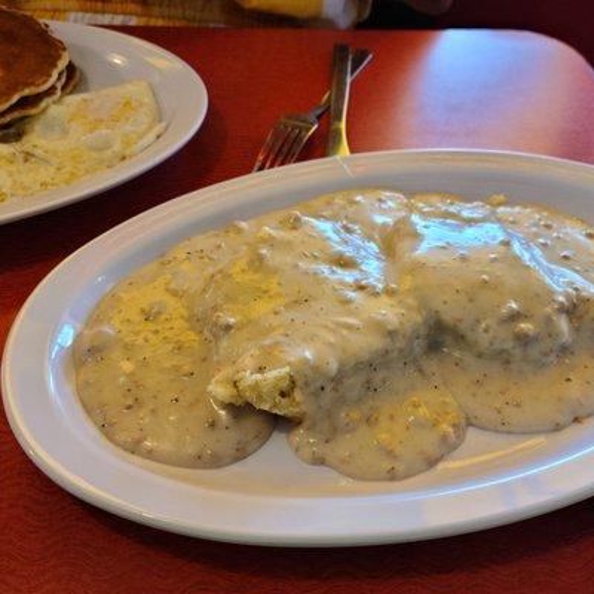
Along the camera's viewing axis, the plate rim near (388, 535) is 44.8 cm out.
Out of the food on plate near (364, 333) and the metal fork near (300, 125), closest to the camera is the food on plate.
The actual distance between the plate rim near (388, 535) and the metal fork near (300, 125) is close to 32.9 cm.
